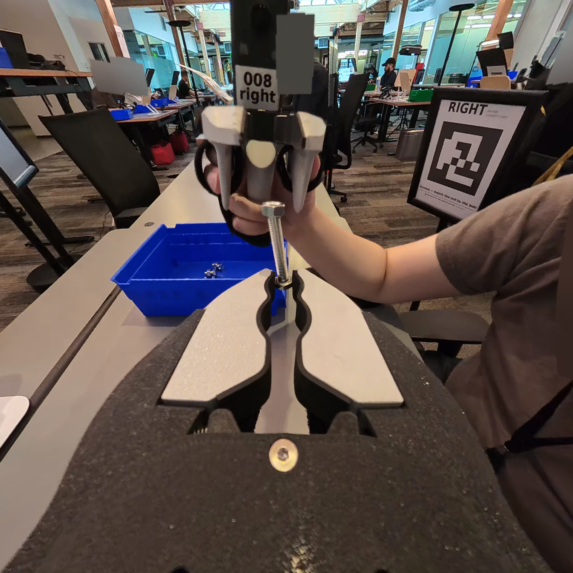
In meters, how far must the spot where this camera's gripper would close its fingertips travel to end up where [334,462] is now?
0.106

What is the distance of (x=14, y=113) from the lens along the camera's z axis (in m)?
4.767

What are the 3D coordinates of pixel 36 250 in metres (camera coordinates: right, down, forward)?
(-2.169, -0.310, 2.086)

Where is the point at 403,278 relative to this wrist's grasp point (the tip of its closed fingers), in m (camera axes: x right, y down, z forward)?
(0.180, -0.005, 0.225)

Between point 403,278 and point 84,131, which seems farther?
point 84,131

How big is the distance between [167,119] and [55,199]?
2082 mm

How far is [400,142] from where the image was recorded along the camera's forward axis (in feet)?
12.073

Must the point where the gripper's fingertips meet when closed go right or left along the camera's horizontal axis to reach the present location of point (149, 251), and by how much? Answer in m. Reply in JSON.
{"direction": "left", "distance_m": 0.289}

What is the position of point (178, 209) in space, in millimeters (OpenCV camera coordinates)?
(-433, -307, 961)

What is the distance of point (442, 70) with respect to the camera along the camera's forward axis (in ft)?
14.497

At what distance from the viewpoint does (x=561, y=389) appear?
0.876 ft

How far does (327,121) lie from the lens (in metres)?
1.858

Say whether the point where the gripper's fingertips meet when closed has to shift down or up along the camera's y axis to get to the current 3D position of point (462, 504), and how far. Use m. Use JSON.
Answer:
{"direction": "down", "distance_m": 0.047}

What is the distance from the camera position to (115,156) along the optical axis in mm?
1245

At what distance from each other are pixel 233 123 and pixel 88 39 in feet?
25.910

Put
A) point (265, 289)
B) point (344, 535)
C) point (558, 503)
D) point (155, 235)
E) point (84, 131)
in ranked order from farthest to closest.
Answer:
1. point (84, 131)
2. point (155, 235)
3. point (558, 503)
4. point (265, 289)
5. point (344, 535)

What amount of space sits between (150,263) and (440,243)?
1.742 ft

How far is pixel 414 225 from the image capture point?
2207 millimetres

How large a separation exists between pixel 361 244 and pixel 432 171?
0.543m

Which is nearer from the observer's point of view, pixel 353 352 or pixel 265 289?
pixel 353 352

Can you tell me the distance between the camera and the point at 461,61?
4713 mm

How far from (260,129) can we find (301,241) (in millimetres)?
145

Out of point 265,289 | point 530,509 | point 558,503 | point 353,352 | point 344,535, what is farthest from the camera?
point 530,509

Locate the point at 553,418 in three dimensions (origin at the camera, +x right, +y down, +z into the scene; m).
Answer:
(0.300, 0.149, 0.271)

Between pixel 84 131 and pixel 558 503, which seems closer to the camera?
pixel 558 503

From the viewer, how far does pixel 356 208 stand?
2539 millimetres

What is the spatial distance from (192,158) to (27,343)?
4.827m
